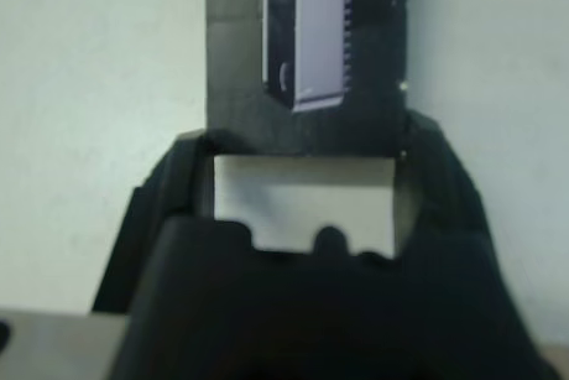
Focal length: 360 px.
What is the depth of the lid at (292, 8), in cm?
10.0
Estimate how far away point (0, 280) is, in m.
0.12
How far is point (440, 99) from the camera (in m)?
0.12
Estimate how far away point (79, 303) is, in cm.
12.0
